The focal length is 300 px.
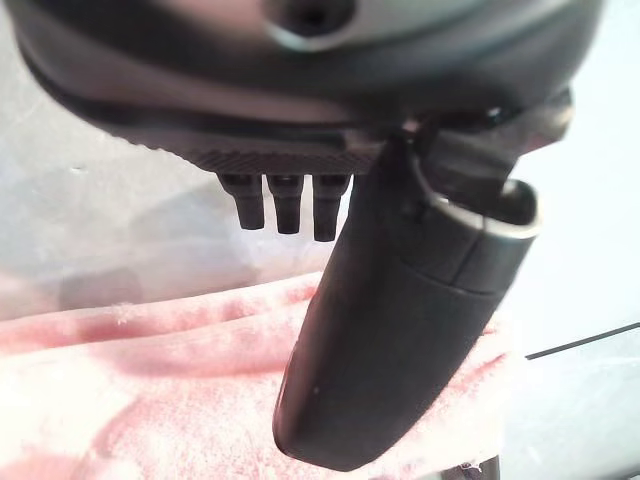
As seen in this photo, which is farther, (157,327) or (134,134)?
(157,327)

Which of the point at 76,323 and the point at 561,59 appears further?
the point at 76,323

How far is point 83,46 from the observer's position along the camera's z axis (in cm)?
4.7

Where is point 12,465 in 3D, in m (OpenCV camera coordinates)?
(-0.169, 0.117, 0.159)

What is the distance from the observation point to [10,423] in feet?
0.525

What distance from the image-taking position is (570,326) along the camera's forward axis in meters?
0.265

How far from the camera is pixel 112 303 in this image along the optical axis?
0.222 m

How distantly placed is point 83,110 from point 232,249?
0.165 meters

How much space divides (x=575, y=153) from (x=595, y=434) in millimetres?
291

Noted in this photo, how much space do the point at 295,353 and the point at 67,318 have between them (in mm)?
158

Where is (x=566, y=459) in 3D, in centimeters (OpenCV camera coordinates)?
(25.6, 21.8, 31.5)

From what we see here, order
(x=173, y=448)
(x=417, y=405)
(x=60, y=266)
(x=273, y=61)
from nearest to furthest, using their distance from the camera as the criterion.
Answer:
(x=273, y=61)
(x=417, y=405)
(x=173, y=448)
(x=60, y=266)

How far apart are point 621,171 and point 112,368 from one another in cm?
37.0

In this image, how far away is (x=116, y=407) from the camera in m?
0.172

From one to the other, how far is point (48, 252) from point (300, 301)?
183 millimetres

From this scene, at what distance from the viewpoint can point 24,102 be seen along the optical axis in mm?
181

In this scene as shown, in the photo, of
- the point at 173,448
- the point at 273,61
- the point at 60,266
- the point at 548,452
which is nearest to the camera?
the point at 273,61

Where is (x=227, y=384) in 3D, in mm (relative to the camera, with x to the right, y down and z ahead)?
(-56, 79, 180)

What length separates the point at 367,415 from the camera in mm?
66

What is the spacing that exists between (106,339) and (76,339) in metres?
0.015

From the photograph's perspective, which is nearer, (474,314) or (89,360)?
(474,314)

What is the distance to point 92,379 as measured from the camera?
0.166m

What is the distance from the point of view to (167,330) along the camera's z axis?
0.169 m
